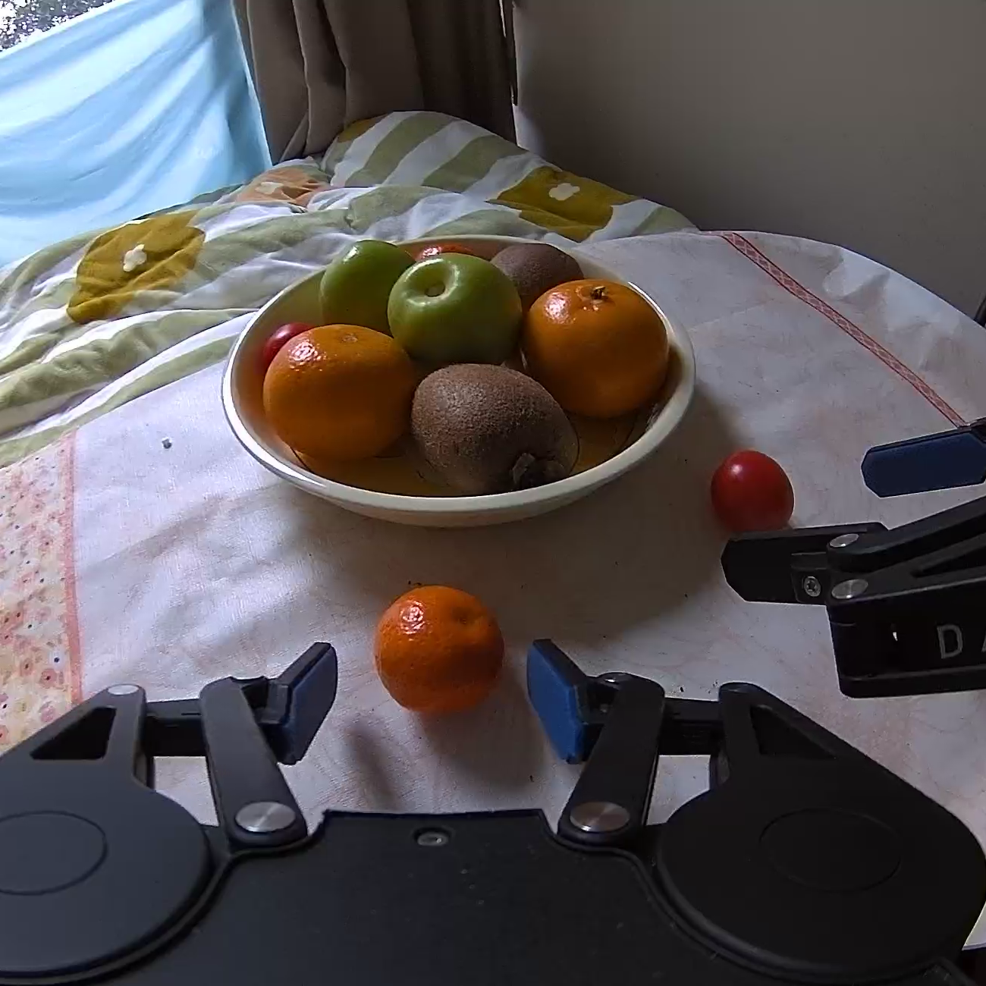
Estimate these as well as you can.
In photo terms, if a rope tied to the cream bowl at (260, 425) is pulled rightwards, does the cream bowl at (260, 425) move toward the centre or away from the centre? toward the centre
Which way would a fan aimed from the red tomato at (751, 490) at the small mandarin at (440, 649) push the air, right or left as seen by the camera? left
Were the photo printed and hung upside down on a wall, which of the red tomato at (751, 490) or the small mandarin at (440, 649) would be seen nearer the ceiling? the small mandarin
Seen from the camera, does reaching the red tomato at (751, 490) from its right put the hand between the small mandarin at (440, 649) and the red tomato at (751, 490)? no
